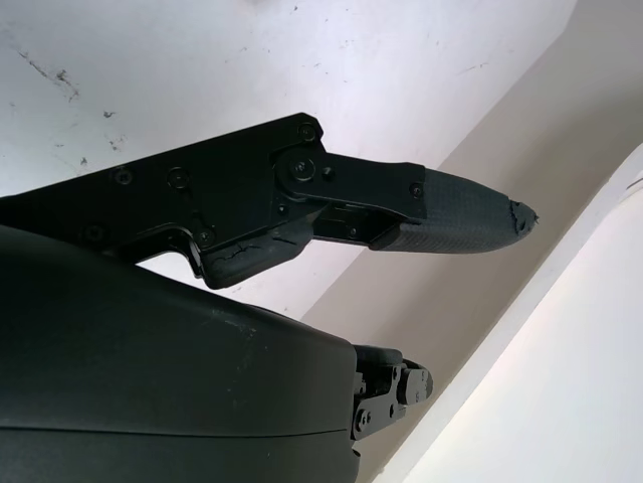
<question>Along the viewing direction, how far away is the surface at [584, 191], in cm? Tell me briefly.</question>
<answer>The z-distance from the camera to the surface at [584, 191] is 99.7 centimeters.</answer>
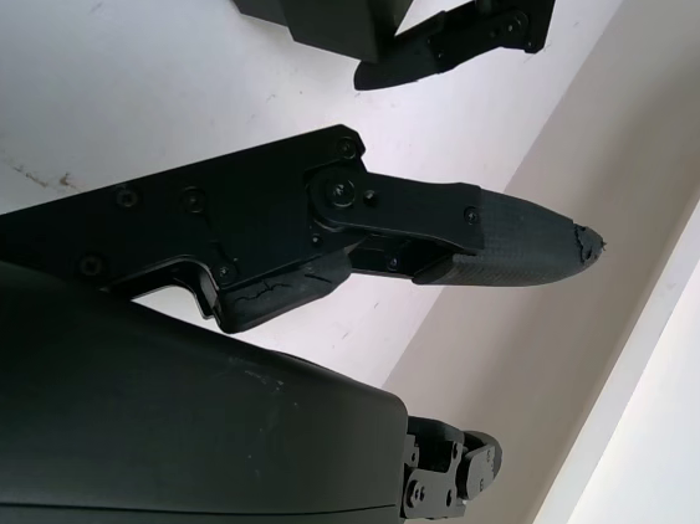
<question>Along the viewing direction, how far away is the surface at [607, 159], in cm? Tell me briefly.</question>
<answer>The z-distance from the camera to the surface at [607, 159] is 100.1 centimeters.</answer>
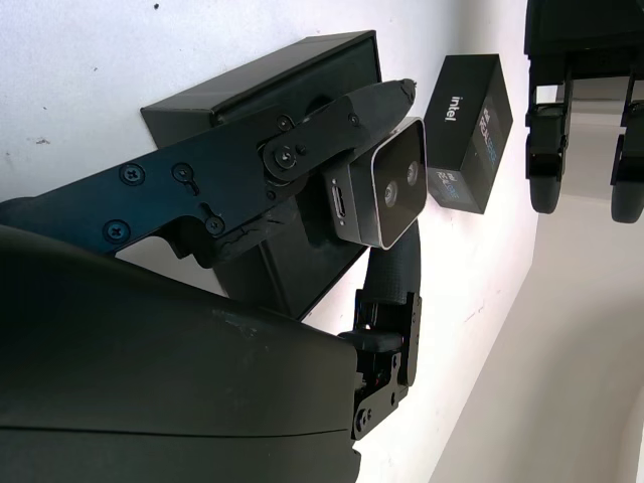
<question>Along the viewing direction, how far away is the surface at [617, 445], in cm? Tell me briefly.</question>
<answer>The z-distance from the camera to the surface at [617, 445] is 84.3 centimeters.</answer>
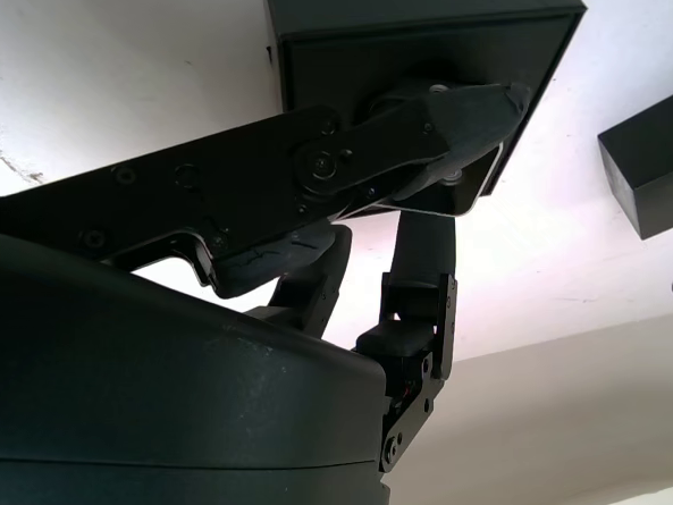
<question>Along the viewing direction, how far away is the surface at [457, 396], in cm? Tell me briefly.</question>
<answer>The z-distance from the camera to the surface at [457, 396] is 98.9 centimeters.</answer>
